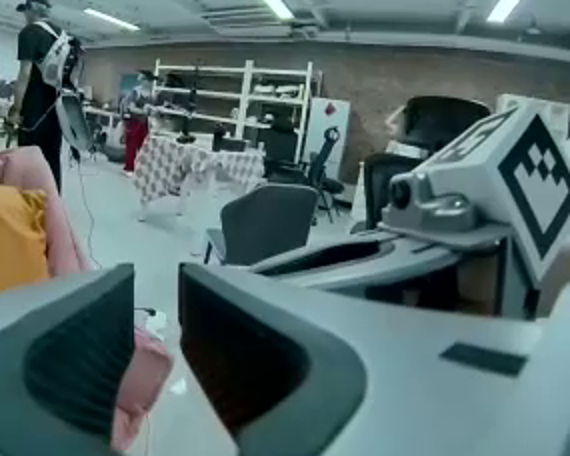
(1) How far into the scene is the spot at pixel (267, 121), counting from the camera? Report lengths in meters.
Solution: 4.35 m
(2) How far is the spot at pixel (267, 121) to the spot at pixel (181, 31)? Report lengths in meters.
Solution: 2.20 m
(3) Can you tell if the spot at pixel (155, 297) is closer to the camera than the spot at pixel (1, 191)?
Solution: no
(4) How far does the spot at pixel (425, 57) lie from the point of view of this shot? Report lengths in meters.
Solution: 4.02 m
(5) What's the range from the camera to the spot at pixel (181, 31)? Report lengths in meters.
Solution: 4.15 m
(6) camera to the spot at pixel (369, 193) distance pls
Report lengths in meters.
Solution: 1.23 m
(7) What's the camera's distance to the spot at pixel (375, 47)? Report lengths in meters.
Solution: 4.15 m
